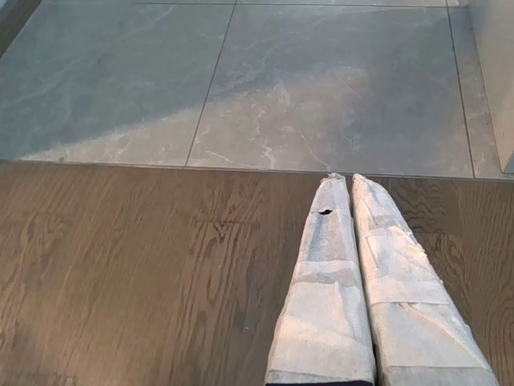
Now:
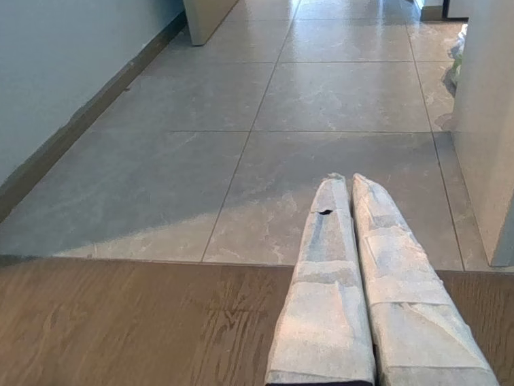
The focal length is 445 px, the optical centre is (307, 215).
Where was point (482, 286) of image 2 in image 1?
[492, 197]
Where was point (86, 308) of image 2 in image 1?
[64, 219]
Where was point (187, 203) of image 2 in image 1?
[167, 96]
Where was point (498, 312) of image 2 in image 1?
[506, 225]
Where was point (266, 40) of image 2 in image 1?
out of view
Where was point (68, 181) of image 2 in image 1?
[28, 68]
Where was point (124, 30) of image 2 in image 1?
out of view
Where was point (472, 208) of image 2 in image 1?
[488, 104]
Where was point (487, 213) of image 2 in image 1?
[505, 113]
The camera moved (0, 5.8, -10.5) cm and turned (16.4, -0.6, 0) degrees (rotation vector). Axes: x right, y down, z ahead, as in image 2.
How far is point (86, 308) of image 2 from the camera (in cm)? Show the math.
In image 1: (64, 219)
Lens distortion: small
With the camera's turn undone = (64, 219) rotated by (-16.4, 0.6, 0) degrees = (59, 350)
Disparity in y = 350 - 308 = 42 px
Pixels from centre = 350 - 215 = 135 px
Depth = (focal length · move down - pixels from centre · move ahead) / disparity = (445 · 5.8 - 135 · (-10.5)) / 42 = (2581 - (-1417.5)) / 42 = 3998.5 / 42 = 95.2 cm
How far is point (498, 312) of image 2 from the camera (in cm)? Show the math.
In image 1: (506, 225)
Lens distortion: small
With the camera's turn undone = (506, 225) rotated by (-16.4, 0.6, 0) degrees = (522, 357)
Disparity in y = 357 - 312 = 45 px
Pixels from centre = 357 - 215 = 142 px
Depth = (focal length · move down - pixels from centre · move ahead) / disparity = (445 · 5.8 - 142 · (-10.5)) / 45 = (2581 - (-1491)) / 45 = 4072 / 45 = 90.5 cm
